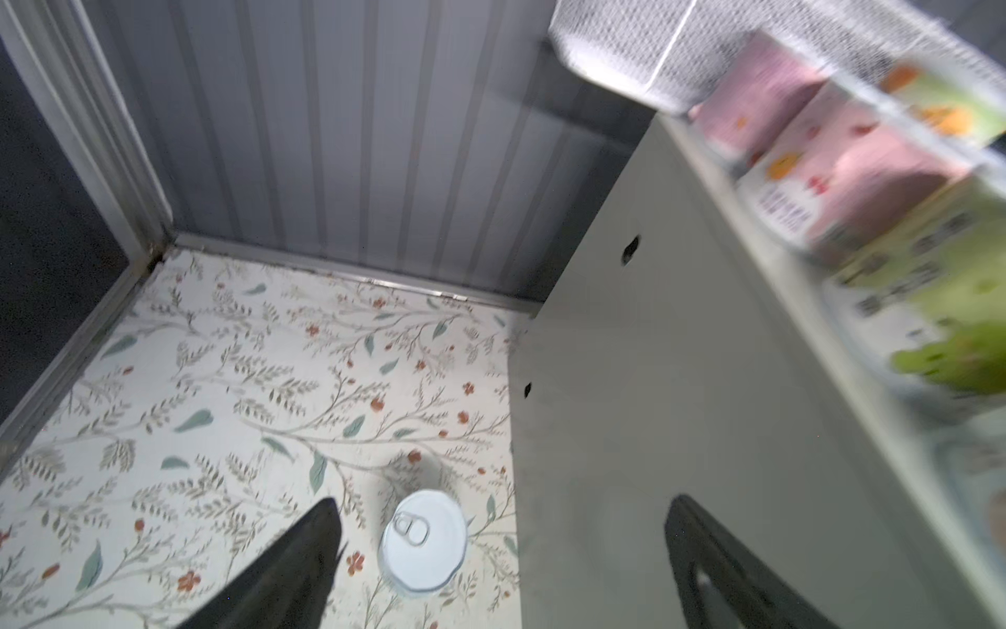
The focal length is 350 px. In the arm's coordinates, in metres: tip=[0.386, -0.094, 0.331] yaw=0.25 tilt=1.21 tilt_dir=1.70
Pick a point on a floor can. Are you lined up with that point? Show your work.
Floor can: at (423, 539)
Spot straight below the gripper: (394, 614)
Offset right in the picture ≈ 0.011 m
Offset up in the picture ≈ 0.046 m
Picture right, in the arm's axes = (cos(yaw), sin(yaw)) = (cos(0.25), sin(0.25)) = (0.969, 0.247)
Picture up, in the arm's axes = (-sin(yaw), cos(yaw)) = (-0.247, 0.969)
Move = offset right · picture right + offset up · picture up = 0.011 · (0.969, 0.247) + 0.046 · (-0.247, 0.969) = (-0.001, 0.047) m
Goal = tip + move = (0.386, -0.094) + (-0.001, 0.047) = (0.385, -0.047) m
Distance to move = √((-0.001)² + 0.047²) = 0.047 m
Lined up (within 0.02 m)? 0.047 ≥ 0.02, so no
